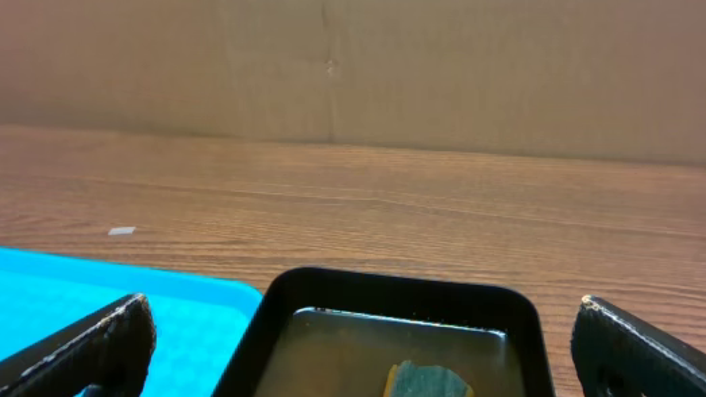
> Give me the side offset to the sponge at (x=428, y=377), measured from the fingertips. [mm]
The side offset from the fingertips to the sponge at (x=428, y=377) works out to 40 millimeters to the right.
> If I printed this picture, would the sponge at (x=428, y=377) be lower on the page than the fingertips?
Yes.
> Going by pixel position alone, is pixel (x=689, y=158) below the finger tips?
No.
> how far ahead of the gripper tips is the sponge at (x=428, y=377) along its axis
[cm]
Along the gripper's pointing direction, the sponge at (x=428, y=377) lies ahead of the fingertips by 10.9 centimeters.
